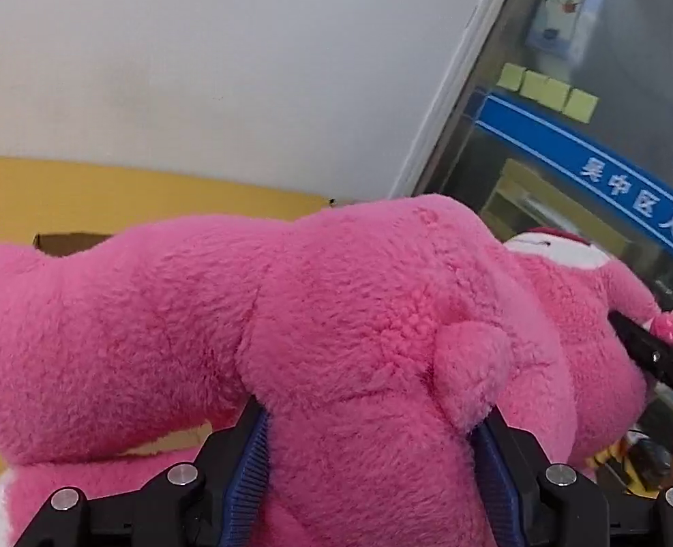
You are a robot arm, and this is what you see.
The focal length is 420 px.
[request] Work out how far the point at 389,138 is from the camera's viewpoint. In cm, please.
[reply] 94.6 cm
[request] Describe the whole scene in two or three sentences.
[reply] A large pink plush toy fills the front of the view, with black gripper fingers with blue ridged pads on either side of it. Behind it are a pale wall and a yellow surface. On the right is a glass panel with a blue strip bearing white Chinese characters and a row of small pale yellow notes.
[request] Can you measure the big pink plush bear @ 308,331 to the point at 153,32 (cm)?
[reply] 70.7 cm
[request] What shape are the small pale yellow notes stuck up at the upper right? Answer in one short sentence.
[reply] They are roughly square.
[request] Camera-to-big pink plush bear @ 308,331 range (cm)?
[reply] 10.3 cm
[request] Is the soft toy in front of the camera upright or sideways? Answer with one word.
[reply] Sideways
